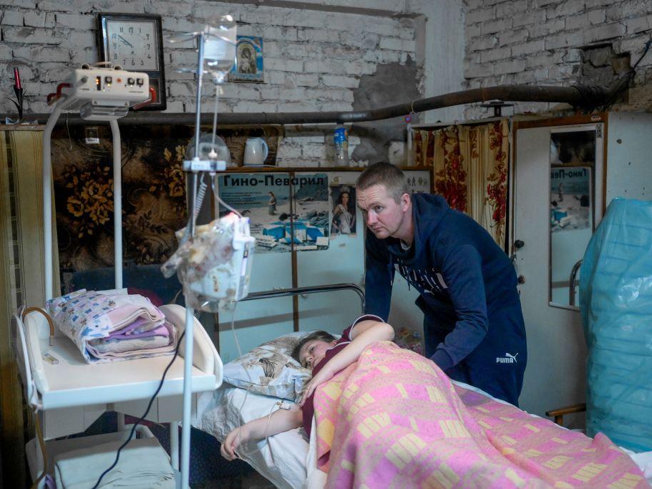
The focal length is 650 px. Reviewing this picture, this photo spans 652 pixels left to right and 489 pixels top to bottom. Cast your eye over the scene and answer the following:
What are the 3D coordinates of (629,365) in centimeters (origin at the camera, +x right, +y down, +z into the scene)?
(112, 45, 240)

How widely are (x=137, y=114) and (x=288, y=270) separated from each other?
1.12m

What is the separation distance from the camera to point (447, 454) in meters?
1.59

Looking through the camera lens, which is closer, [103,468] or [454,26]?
[103,468]

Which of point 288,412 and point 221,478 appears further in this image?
point 221,478

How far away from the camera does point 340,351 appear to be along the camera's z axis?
228 centimetres

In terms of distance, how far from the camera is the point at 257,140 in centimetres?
354

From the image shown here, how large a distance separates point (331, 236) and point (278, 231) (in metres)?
0.32

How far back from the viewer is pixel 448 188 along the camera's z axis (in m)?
3.77

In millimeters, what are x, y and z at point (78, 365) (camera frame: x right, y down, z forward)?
(-629, 307, 1662)

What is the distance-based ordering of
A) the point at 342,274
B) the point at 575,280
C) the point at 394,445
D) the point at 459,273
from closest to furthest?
the point at 394,445 → the point at 459,273 → the point at 575,280 → the point at 342,274

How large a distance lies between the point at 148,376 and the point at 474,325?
1.05 m

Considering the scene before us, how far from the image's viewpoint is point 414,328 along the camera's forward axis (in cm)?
390

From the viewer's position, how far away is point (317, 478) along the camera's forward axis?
1.84 meters

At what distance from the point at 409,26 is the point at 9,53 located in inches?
91.3

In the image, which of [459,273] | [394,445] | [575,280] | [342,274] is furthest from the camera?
[342,274]

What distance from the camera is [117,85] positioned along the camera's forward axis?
59.9 inches

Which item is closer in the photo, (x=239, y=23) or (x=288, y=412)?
(x=288, y=412)

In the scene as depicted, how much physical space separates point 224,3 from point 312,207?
48.2 inches

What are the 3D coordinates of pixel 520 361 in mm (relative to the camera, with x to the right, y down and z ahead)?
(741, 444, 2476)

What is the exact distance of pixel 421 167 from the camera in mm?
3835

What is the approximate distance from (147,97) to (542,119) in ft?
6.91

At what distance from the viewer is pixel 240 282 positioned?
4.21 feet
